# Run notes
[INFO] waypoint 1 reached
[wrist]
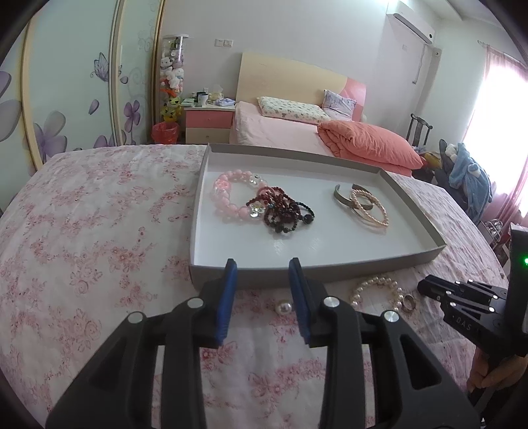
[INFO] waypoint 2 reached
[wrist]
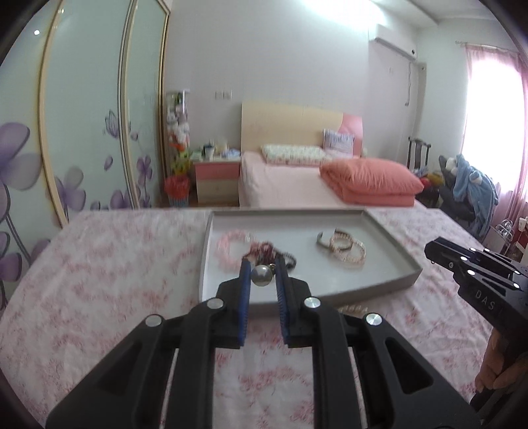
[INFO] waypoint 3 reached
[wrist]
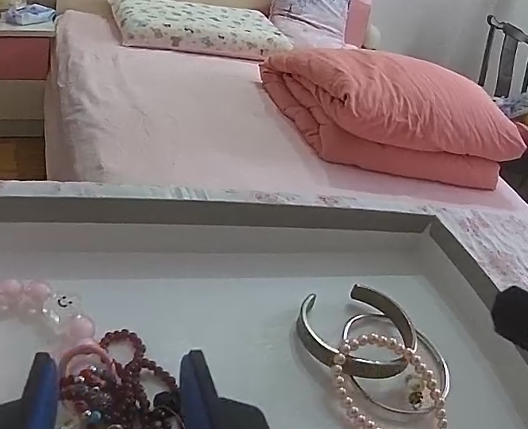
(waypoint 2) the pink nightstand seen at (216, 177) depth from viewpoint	194.0 centimeters.
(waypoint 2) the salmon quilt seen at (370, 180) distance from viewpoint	115.2 centimeters.
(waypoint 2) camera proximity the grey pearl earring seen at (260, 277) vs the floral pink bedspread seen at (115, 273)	The grey pearl earring.
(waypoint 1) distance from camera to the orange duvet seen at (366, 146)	105.6 centimeters.
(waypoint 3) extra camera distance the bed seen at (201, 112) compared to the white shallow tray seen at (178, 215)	99.1 centimeters.
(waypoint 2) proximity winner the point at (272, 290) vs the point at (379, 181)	The point at (272, 290).
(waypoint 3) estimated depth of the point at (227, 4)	204.4 centimeters.
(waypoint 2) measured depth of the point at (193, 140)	203.5 centimeters.
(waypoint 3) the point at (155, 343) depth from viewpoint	21.2 centimeters.
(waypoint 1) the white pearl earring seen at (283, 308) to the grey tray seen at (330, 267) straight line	4.9 centimeters.
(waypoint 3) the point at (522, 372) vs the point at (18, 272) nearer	The point at (18, 272).
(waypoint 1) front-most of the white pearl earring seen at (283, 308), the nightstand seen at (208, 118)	The white pearl earring.
